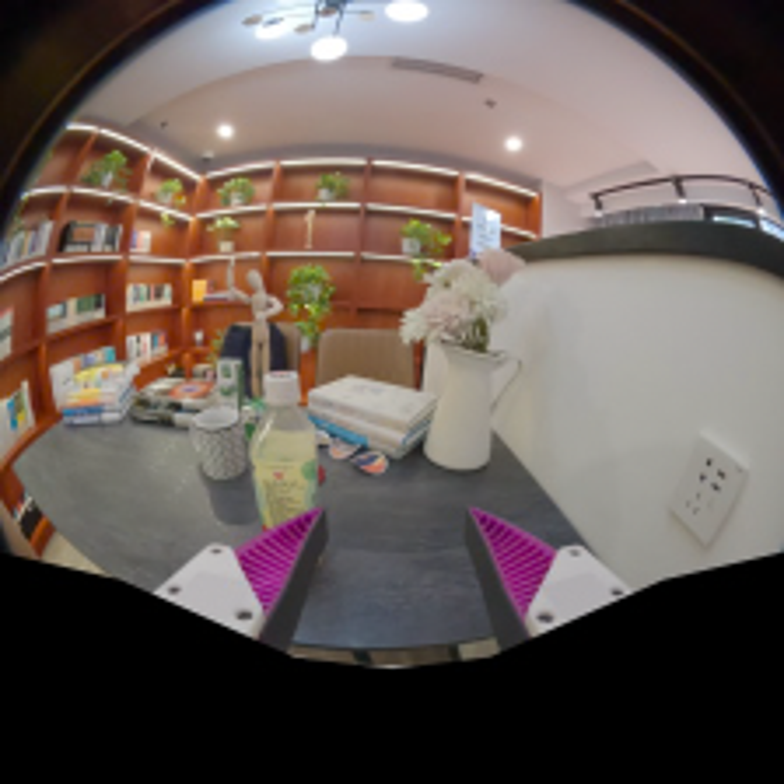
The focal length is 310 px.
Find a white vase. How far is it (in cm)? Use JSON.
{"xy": [460, 435], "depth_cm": 51.0}
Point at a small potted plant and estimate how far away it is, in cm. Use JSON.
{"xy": [313, 288], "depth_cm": 235.3}
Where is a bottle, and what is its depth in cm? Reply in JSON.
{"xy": [285, 453], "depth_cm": 23.4}
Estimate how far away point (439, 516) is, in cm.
39.9
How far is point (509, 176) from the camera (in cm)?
218.5
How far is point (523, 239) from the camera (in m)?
2.45
